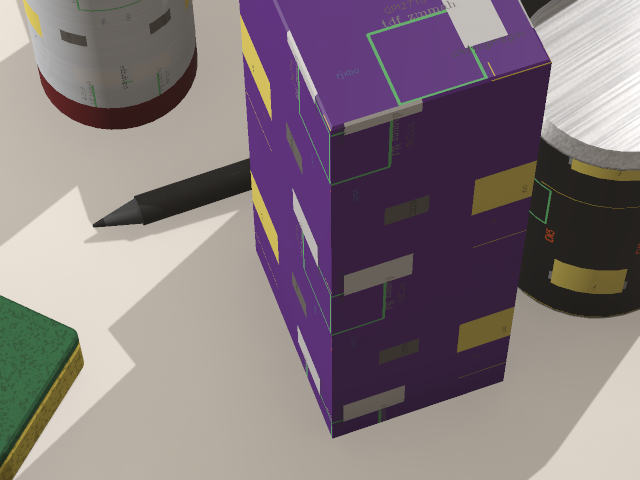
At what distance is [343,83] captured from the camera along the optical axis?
0.579 metres

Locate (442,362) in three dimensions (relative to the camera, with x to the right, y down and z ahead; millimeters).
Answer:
(42, 42, 723)

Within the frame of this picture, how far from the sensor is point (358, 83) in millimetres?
579

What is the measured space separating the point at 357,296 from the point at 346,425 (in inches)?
3.64

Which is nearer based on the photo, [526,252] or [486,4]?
[486,4]

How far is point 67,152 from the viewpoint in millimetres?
806

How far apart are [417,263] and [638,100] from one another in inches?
3.71

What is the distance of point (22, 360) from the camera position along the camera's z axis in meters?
0.734

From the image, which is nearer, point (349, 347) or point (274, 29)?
point (274, 29)

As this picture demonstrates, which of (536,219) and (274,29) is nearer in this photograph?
(274,29)

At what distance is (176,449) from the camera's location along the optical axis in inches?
29.25

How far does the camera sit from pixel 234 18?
837 mm

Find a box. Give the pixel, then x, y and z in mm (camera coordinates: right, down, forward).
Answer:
[393,190], at (21, -14, 611)

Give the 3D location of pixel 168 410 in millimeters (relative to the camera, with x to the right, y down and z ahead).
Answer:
(-54, 61, 751)

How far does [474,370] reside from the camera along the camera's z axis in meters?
0.738

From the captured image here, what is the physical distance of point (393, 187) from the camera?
2.001 ft

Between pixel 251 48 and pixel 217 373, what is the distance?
0.493 ft

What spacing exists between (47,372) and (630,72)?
22.4 centimetres
